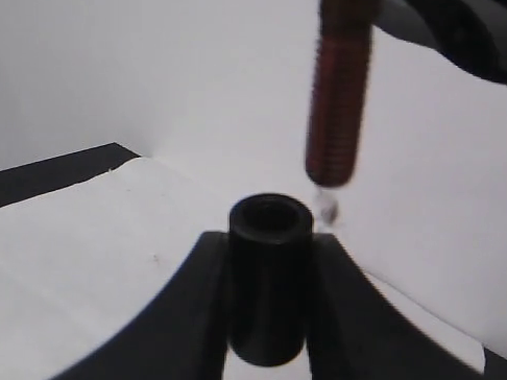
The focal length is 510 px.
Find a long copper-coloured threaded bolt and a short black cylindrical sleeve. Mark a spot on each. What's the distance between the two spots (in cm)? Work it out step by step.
Long copper-coloured threaded bolt: at (339, 55), depth ≈ 8.3 cm
Short black cylindrical sleeve: at (271, 275), depth ≈ 10.2 cm
Offset across the image ≈ 4.2 cm
Depth offset = 10.2 - 8.3 = 1.9 cm
Distance = √(offset across the image² + depth offset²) = √(4.2² + 1.9²) = 4.6 cm
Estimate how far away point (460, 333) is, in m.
0.714
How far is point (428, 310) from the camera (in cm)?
72.9
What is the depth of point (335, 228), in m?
0.761
